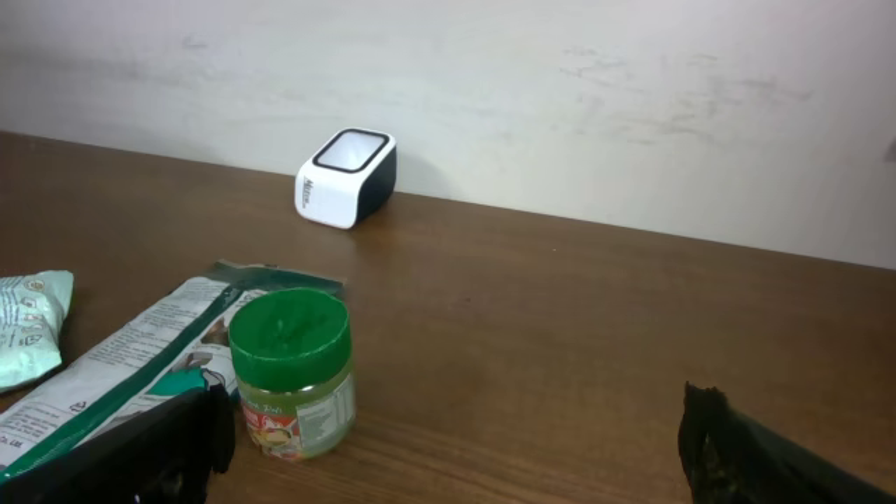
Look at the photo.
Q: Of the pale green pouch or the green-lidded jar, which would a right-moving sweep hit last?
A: the green-lidded jar
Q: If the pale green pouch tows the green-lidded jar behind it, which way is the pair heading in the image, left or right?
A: left
